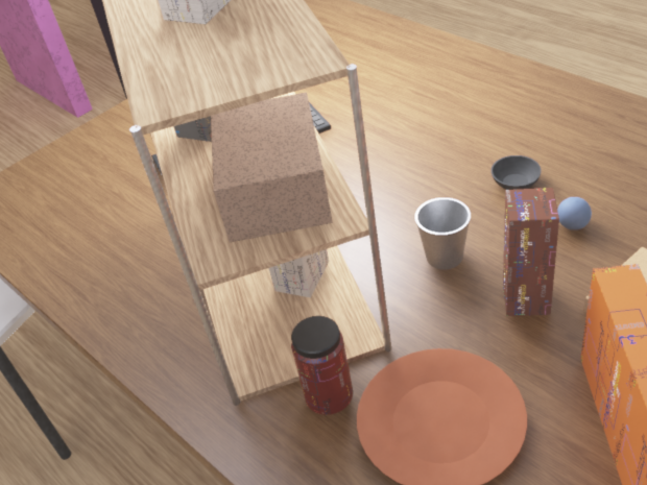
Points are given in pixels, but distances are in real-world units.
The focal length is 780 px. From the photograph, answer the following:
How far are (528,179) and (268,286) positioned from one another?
522 millimetres

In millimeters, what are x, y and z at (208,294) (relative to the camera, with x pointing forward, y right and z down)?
(1322, -195, 88)

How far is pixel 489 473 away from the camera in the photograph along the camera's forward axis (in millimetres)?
1004

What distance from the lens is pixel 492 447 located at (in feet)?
3.401

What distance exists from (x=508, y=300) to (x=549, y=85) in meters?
0.665

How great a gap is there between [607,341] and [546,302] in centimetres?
21.2

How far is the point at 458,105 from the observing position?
1642mm

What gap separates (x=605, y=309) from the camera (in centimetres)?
96.4

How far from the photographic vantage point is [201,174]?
1.162 meters

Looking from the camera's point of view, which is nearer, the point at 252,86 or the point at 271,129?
the point at 252,86

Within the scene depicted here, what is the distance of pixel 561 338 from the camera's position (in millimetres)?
1163

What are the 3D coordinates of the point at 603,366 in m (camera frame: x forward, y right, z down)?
(1.006, 0.367, 0.163)

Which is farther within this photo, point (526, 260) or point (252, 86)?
point (526, 260)

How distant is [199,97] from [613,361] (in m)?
0.593

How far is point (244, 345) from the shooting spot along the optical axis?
1.228 meters

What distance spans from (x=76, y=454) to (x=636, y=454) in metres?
1.488

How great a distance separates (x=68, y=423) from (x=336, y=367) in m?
1.245

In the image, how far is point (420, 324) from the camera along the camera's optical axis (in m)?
1.221

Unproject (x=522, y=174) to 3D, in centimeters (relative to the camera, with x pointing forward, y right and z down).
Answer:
(144.3, 37.2, -12.7)

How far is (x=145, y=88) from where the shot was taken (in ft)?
2.906
